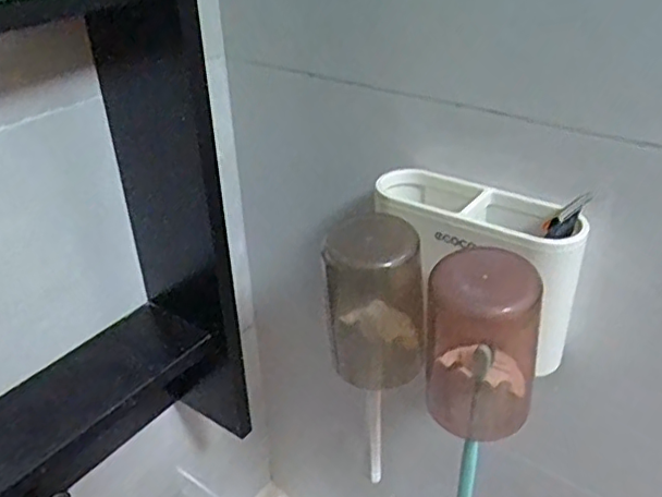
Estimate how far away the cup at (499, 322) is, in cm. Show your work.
Opposite edges: (489, 247), (479, 442)
Actual size ~ 12.4 cm
Apparent size = sqrt((489 - 479)**2 + (442 - 247)**2) = 195 px
Focal length ~ 640 px
Distance = focal length * actual size / apparent size = 640 * 12.4 / 195 = 40.7 cm
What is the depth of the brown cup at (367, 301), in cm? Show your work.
Opposite edges: (369, 212), (381, 389)
Actual size ~ 12.5 cm
Apparent size = sqrt((381 - 369)**2 + (389 - 212)**2) = 177 px
Distance = focal length * actual size / apparent size = 640 * 12.5 / 177 = 45.2 cm
